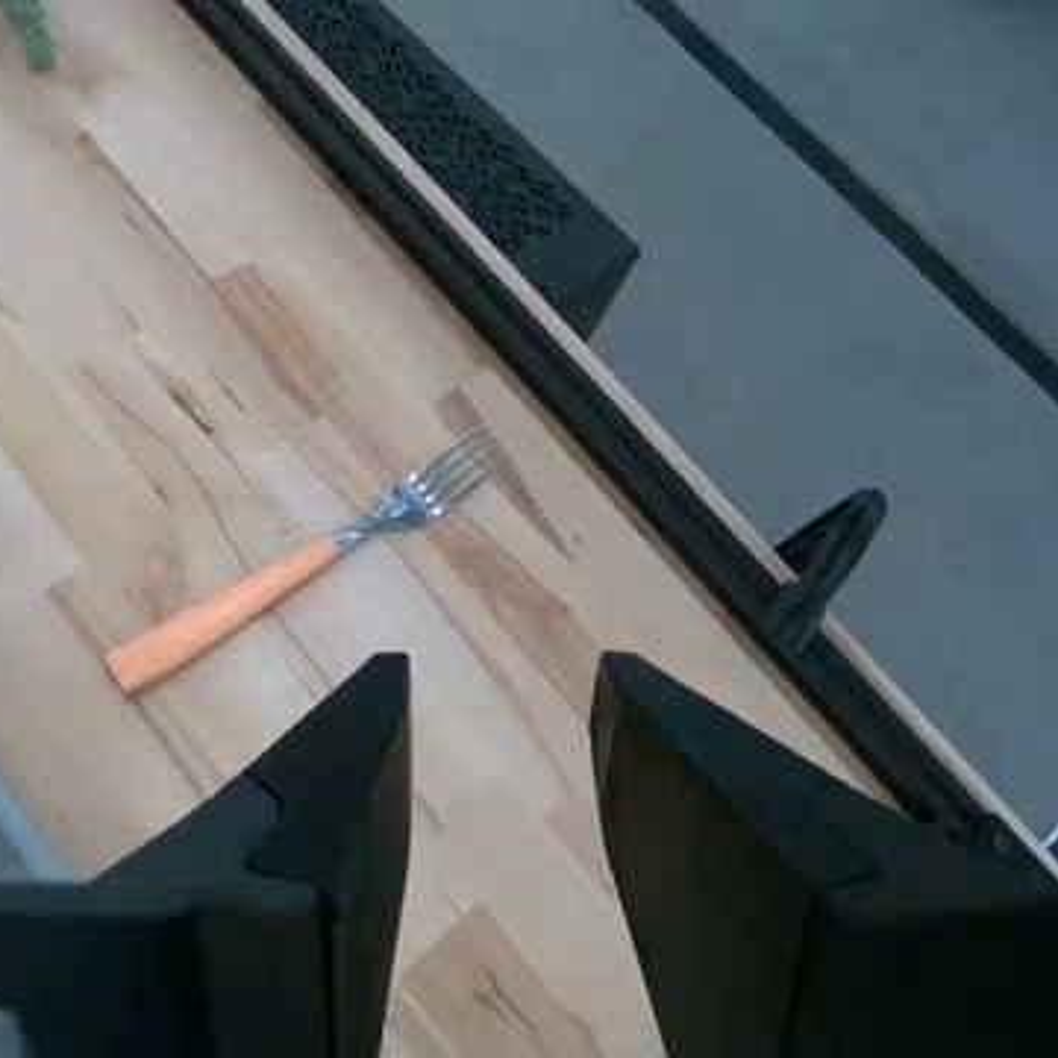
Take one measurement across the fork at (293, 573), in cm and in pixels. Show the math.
True size ≈ 20.8 cm
Edge pixels: (116, 681), (495, 450)
Size in pixels = √((495 − 116)² + (681 − 450)²) = 444 px
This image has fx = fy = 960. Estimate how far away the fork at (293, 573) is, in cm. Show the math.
Distance from the camera = focal length × true size / size in pixels = 960 × 20.8 / 444 = 45.0 cm
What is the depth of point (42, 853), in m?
0.361
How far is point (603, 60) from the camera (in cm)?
184.6
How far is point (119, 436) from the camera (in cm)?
44.1
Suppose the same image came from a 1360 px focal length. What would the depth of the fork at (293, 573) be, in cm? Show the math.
Distance from the camera = focal length × true size / size in pixels = 1360 × 20.8 / 444 = 63.7 cm
